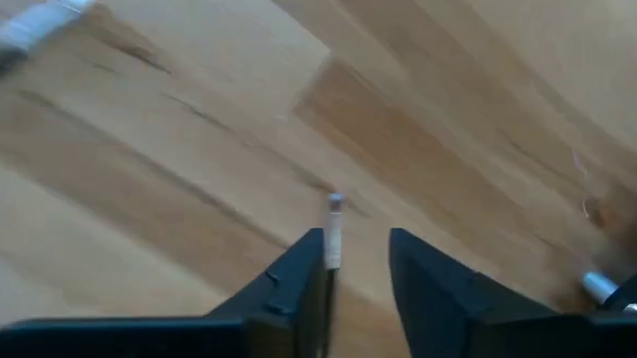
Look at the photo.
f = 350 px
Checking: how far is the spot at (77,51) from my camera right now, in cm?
15.1 cm, roughly.
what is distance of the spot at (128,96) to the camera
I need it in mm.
The camera is 157 mm from the spot at (128,96).
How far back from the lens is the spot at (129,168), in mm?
It's roughly 166 mm from the lens.
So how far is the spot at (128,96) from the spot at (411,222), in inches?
My estimate is 5.7 in.
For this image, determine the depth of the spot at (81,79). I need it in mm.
Estimated at 155 mm.
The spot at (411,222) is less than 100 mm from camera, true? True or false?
false
